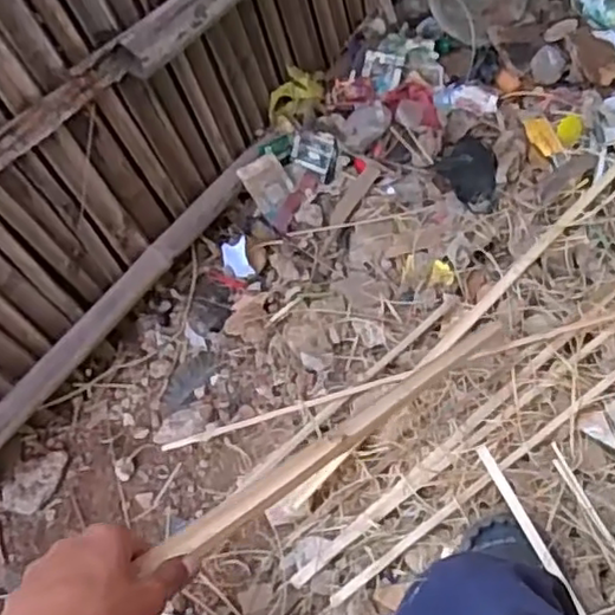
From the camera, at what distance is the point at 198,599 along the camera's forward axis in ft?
3.431

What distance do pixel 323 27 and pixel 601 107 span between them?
1.850 ft

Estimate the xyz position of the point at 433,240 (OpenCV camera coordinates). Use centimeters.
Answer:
(22.2, -11.0, 122.8)

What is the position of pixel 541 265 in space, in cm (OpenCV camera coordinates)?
(38.1, -6.6, 113.5)

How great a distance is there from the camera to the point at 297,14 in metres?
1.414

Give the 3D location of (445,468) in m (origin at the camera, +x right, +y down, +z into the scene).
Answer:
(0.200, 0.230, 1.003)

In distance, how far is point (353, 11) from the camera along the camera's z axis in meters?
1.536

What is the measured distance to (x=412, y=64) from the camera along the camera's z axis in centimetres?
144.6

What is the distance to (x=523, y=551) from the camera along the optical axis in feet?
2.901

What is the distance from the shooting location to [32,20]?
1038 mm

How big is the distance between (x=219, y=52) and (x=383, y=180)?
34.5cm

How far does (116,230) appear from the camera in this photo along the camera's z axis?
1.234 meters

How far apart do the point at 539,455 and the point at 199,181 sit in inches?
30.28

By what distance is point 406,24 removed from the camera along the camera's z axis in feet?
4.904

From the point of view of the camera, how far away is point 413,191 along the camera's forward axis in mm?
1305
